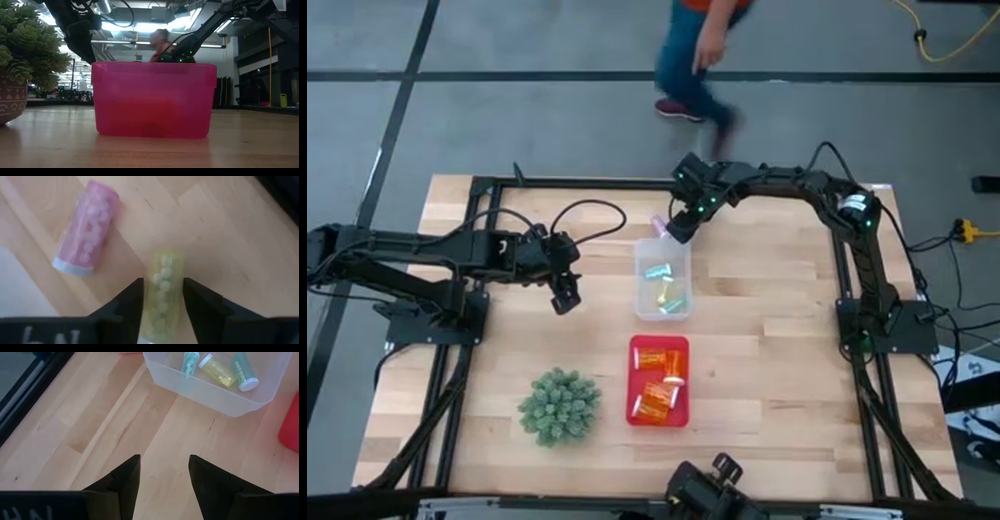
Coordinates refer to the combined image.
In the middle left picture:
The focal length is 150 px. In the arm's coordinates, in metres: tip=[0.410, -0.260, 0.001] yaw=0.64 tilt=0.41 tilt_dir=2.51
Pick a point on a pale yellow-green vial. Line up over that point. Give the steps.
Pale yellow-green vial: at (162, 292)
Where the gripper would land: (163, 285)
Error right in the image ≈ 0.000 m
Error up in the image ≈ -0.004 m
Image right, in the arm's axes = (cos(yaw), sin(yaw)) = (cos(0.64), sin(0.64)) = (0.802, 0.597)
Image up, in the arm's axes = (-sin(yaw), cos(yaw)) = (-0.597, 0.802)
Move = error right × image right + error up × image up = 0.000 × (0.802, 0.597) + (-0.004) × (-0.597, 0.802) = (0.002, -0.003) m
New position = tip + move = (0.410, -0.260) + (0.002, -0.003) = (0.412, -0.263) m
Distance to move = √(0.002² + (-0.003)²) = 0.004 m
Lined up to begin with (within 0.02 m)? 0.004 < 0.02, so yes
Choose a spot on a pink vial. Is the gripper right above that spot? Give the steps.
Pink vial: at (86, 235)
Where the gripper would land: (163, 285)
Error right in the image ≈ -0.046 m
Error up in the image ≈ 0.033 m
Image right, in the arm's axes = (cos(yaw), sin(yaw)) = (cos(0.64), sin(0.64)) = (0.802, 0.597)
Image up, in the arm's axes = (-sin(yaw), cos(yaw)) = (-0.597, 0.802)
Move = error right × image right + error up × image up = -0.046 × (0.802, 0.597) + 0.033 × (-0.597, 0.802) = (-0.057, -0.001) m
New position = tip + move = (0.410, -0.260) + (-0.057, -0.001) = (0.353, -0.261) m
Distance to move = √((-0.057)² + (-0.001)²) = 0.057 m
Lined up (within 0.02 m)? 0.057 ≥ 0.02, so no
